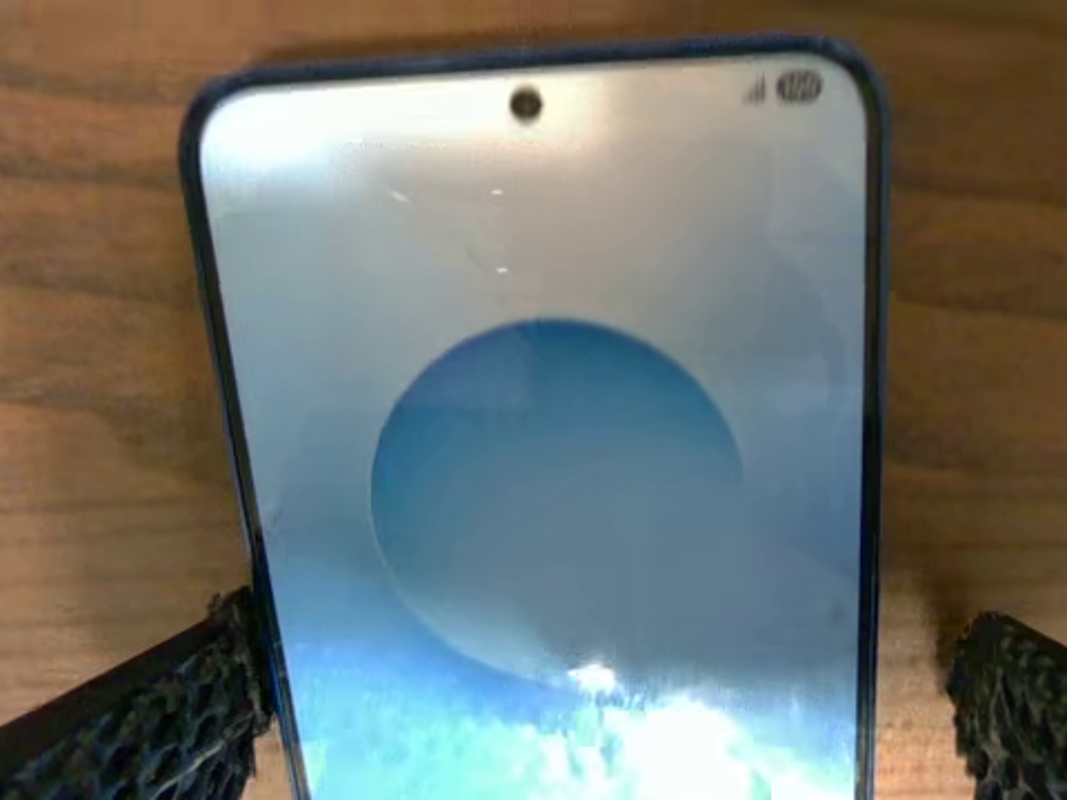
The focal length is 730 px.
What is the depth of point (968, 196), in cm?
8.6
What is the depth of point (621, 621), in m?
0.09
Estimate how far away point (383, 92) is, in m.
0.08
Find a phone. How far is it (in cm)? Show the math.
Pixel: (539, 243)
Edge pixels: (227, 417), (881, 417)
Apparent span = 881 - 227 = 654 px
Physical span: about 7.8 cm
Depth = focal length * physical span / apparent span = 730 * 7.8 / 654 = 8.7 cm
